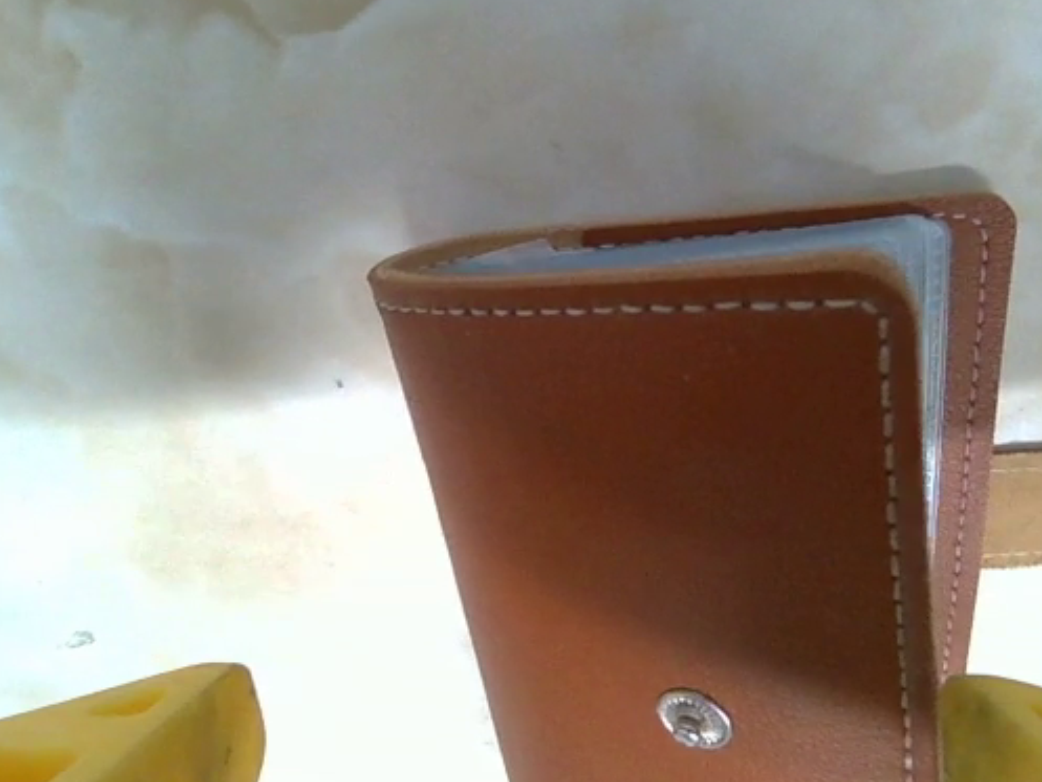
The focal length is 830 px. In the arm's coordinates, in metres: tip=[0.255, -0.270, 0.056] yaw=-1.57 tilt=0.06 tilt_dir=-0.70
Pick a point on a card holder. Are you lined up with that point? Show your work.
Card holder: at (667, 529)
Going straight down, the gripper lands at: (594, 651)
Error right in the picture ≈ 0.008 m
Error up in the picture ≈ 0.021 m
Picture right, in the arm's axes = (cos(yaw), sin(yaw)) = (cos(-1.57), sin(-1.57)) = (0.001, -1.000)
Picture up, in the arm's axes = (-sin(yaw), cos(yaw)) = (1.000, 0.001)
Move = error right × picture right + error up × picture up = 0.008 × (0.001, -1.000) + 0.021 × (1.000, 0.001) = (0.021, -0.008) m
New position = tip + move = (0.255, -0.270) + (0.021, -0.008) = (0.276, -0.278) m
Distance to move = √(0.021² + (-0.008)²) = 0.022 m
Lined up (within 0.02 m)? 0.022 ≥ 0.02, so no
